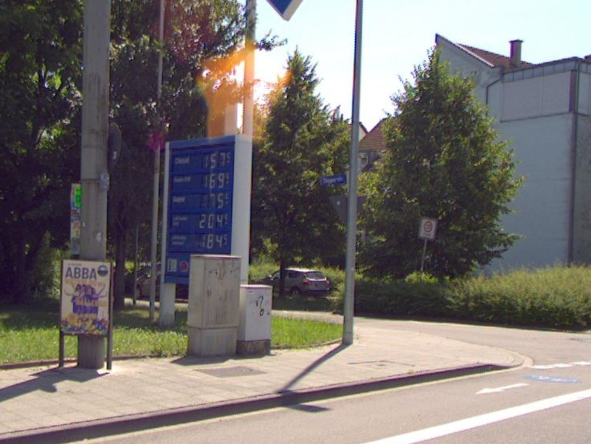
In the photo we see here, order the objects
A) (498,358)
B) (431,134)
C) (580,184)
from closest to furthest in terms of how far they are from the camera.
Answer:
1. (498,358)
2. (431,134)
3. (580,184)

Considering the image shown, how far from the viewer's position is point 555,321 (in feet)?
76.5

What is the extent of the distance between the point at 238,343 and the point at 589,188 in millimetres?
34213

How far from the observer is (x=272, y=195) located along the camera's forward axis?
35.7 m

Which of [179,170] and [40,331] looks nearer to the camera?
[40,331]

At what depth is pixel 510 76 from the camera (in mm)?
44233

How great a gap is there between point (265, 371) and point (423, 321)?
13.6 meters

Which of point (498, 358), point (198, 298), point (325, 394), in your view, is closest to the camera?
point (325, 394)

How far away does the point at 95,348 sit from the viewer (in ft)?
30.3

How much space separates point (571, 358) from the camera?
49.6 ft

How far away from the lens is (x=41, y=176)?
54.2 feet

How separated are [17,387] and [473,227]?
23987 millimetres

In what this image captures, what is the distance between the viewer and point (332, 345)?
45.2 ft

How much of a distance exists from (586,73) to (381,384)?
115 ft

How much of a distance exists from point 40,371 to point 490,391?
5.47 metres

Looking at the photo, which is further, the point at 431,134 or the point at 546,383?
the point at 431,134

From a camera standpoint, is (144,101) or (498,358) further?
(144,101)

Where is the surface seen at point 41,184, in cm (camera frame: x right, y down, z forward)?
(-544, -81, 1648)

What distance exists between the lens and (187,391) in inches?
328

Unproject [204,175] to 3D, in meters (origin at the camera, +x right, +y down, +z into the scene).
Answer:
(-1.66, -0.82, 14.47)

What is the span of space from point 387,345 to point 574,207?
29.5m

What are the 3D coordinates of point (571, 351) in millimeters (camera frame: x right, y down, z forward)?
(5092, 2399, 16488)

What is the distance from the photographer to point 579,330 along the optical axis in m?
22.1
